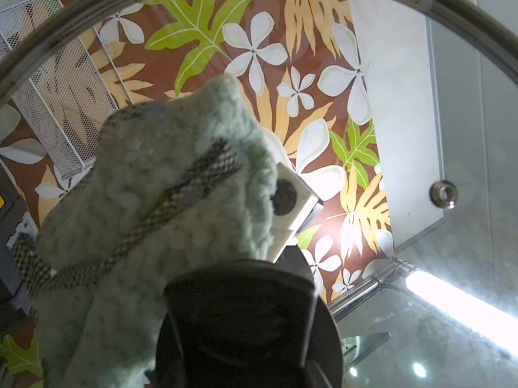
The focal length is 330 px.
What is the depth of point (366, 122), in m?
0.815
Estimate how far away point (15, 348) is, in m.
0.637
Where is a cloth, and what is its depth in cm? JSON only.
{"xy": [168, 210], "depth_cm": 12.5}
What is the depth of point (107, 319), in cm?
12.4
